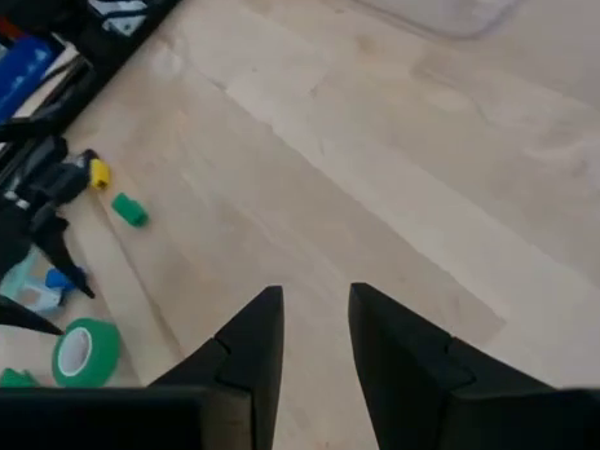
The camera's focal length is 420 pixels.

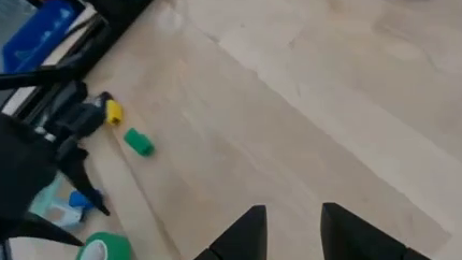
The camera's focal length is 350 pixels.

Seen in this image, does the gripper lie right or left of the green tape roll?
right
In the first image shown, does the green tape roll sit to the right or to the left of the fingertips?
left
